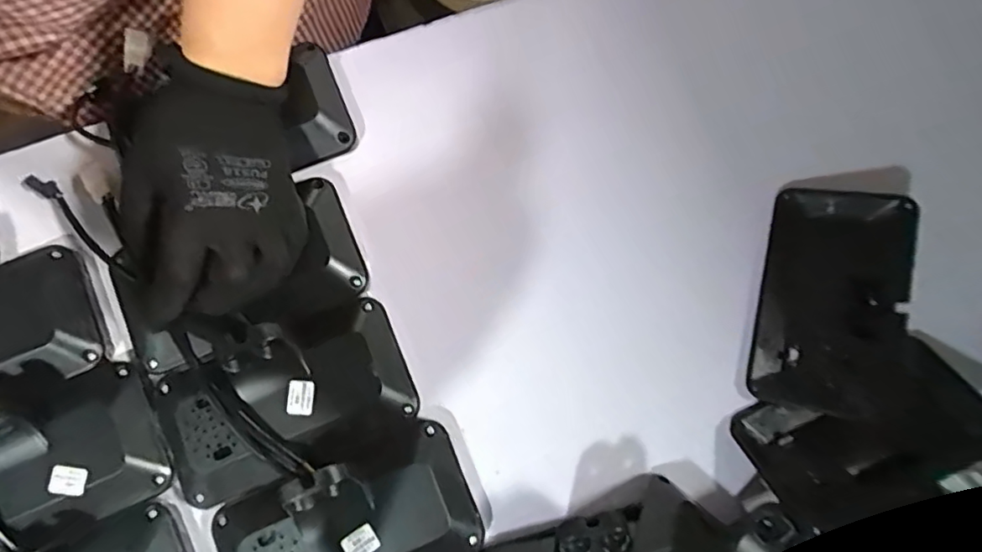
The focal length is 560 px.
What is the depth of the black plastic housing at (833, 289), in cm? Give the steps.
Edge pixels: (833, 190), (833, 415)
Actual size ~ 15.8 cm
Size in pixels = 415 - 190 = 225 px
Depth = focal length * actual size / size in pixels = 560 * 15.8 / 225 = 39.3 cm
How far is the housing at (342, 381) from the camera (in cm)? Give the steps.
Edge pixels: (171, 450), (404, 361)
Actual size ~ 15.7 cm
Size in pixels = sqrt((404 - 171)**2 + (450 - 361)**2) = 249 px
Depth = focal length * actual size / size in pixels = 560 * 15.7 / 249 = 35.3 cm
